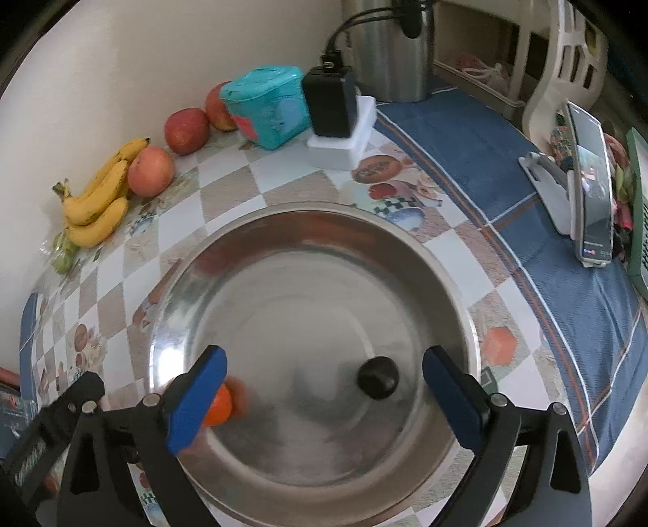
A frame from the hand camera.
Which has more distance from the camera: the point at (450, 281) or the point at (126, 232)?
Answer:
the point at (126, 232)
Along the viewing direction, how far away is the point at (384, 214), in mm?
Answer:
Close to 205 mm.
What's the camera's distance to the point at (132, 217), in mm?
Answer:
Its depth is about 281 mm.
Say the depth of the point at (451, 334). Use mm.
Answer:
Its depth is about 136 mm.
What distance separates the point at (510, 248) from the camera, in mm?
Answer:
Roughly 172 mm from the viewpoint.
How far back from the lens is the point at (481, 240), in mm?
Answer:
It's about 180 mm away.
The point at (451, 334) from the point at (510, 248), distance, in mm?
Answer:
Just about 111 mm.
